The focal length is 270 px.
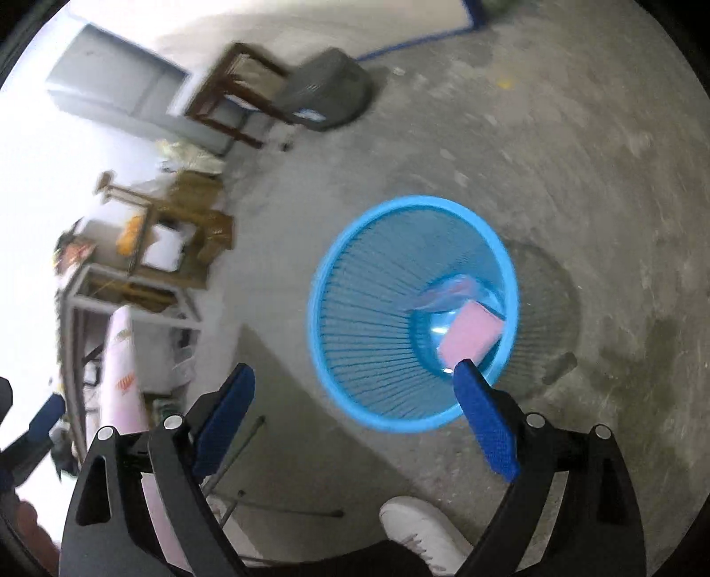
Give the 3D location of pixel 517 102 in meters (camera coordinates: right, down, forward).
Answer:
(0.368, -0.424, 0.417)

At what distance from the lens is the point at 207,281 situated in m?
1.239

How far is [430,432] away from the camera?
0.429 meters

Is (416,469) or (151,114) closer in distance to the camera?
(416,469)

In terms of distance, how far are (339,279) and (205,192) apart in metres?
1.453

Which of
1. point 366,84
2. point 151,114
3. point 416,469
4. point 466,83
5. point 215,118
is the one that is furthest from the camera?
point 215,118

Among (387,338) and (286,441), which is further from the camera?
(286,441)

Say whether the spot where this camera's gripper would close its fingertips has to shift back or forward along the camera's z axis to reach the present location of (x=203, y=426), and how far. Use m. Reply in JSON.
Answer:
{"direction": "back", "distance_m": 0.057}

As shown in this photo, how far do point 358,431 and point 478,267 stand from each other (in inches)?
15.82

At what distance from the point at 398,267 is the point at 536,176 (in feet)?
1.050

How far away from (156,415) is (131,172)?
6.069 ft

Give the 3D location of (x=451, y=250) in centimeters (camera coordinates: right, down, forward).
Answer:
(14.4, -6.1, 37.9)

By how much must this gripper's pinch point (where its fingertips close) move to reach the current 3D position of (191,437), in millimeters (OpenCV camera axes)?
(-52, 9, -63)

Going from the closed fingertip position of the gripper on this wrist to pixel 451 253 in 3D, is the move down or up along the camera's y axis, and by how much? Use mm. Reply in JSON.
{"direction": "up", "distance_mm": 94}

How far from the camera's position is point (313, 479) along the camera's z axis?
57.3 cm

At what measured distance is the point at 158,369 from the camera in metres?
1.343

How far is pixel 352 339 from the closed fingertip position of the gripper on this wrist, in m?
0.247

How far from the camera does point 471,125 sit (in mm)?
488

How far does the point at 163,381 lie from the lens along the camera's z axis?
4.421 ft

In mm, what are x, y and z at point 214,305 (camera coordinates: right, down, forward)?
(-625, 58, 1123)

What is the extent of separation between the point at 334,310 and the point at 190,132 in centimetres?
177.7

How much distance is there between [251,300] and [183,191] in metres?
0.949

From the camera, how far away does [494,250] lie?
21.7 centimetres

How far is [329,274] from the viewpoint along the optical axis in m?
0.367

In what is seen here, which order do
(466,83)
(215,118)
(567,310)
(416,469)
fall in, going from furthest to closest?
1. (215,118)
2. (466,83)
3. (416,469)
4. (567,310)

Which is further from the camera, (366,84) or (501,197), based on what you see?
(366,84)

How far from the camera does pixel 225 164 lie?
5.098 ft
